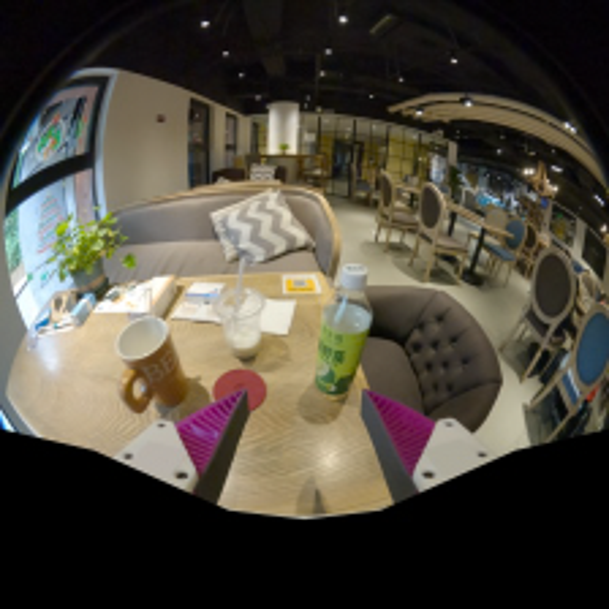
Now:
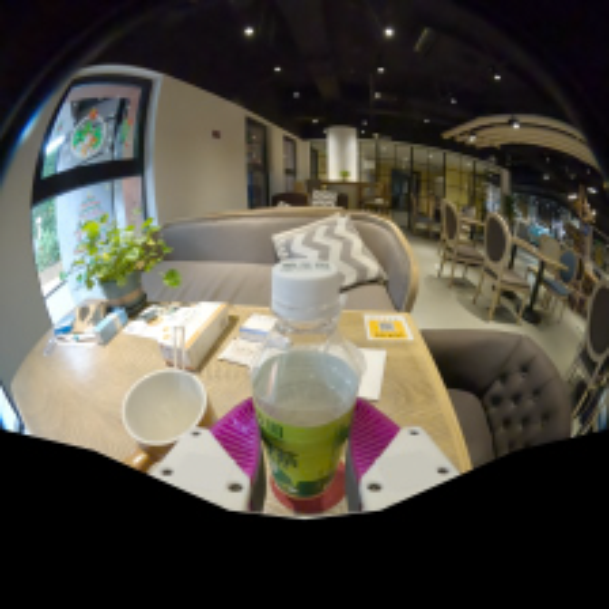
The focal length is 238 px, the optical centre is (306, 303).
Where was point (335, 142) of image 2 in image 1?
[277, 117]
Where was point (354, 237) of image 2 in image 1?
[284, 210]
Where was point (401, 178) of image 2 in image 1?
[343, 148]
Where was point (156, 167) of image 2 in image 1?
[105, 158]
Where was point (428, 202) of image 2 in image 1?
[370, 171]
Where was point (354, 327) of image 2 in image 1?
[274, 285]
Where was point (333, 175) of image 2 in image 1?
[273, 148]
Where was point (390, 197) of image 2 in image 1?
[330, 167]
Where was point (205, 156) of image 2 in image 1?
[149, 141]
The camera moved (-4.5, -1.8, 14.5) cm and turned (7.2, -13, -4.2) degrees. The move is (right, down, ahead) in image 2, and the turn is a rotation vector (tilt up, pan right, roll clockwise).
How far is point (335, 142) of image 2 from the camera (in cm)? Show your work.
Match in image 1: (277, 117)
Lens distortion: too large to triangulate
Estimated depth ~ 412.8 cm
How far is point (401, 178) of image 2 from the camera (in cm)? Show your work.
Match in image 1: (343, 148)
Lens distortion: too large to triangulate
Estimated depth ~ 501.4 cm
